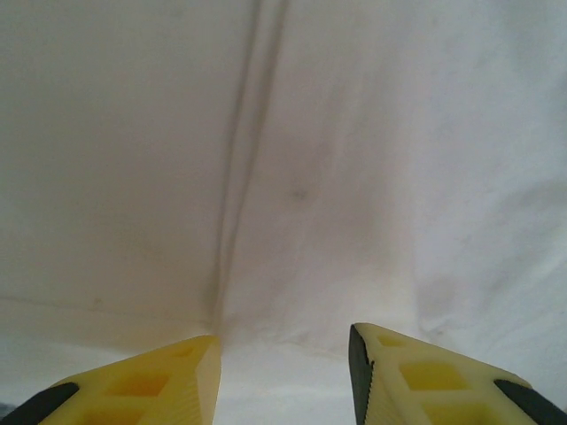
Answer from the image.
What's the z-distance of the spot at pixel (49, 236) from the camera (centimetres)? Just the number. 8.7
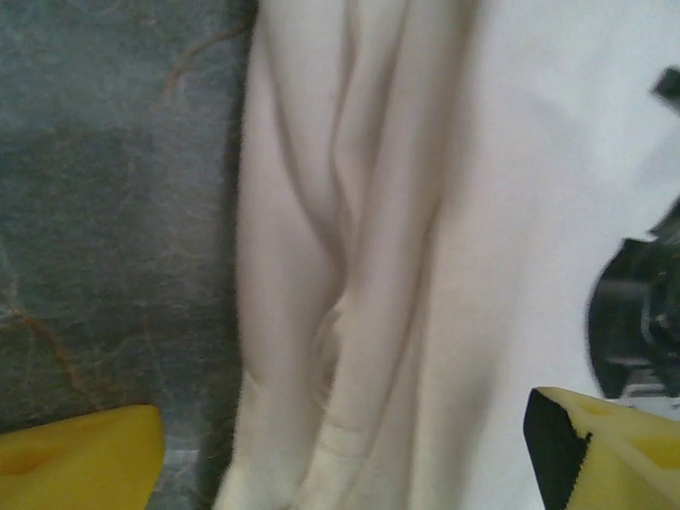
What's the z-distance of the spot at pixel (114, 174) from the camera (centimetres)? Just the number. 8.2
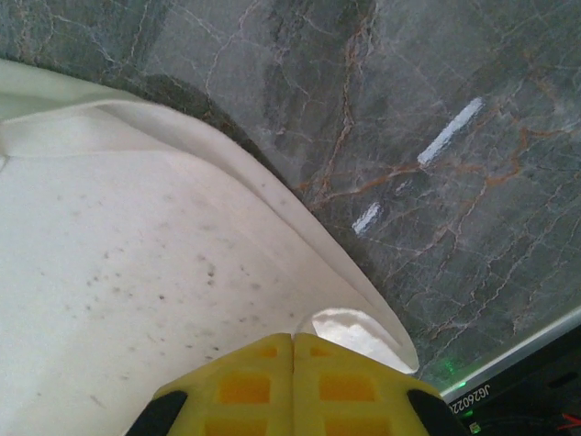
What's the z-distance of the spot at pixel (121, 110) from the camera (centimetres)? Just the number. 13.5
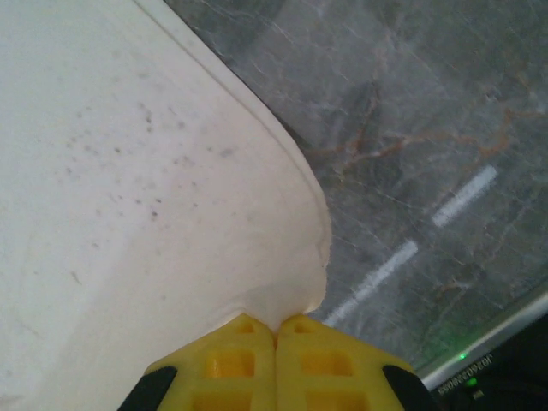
What's the z-distance of the spot at pixel (461, 354) from the camera (centimetres)? Just the number. 22.0
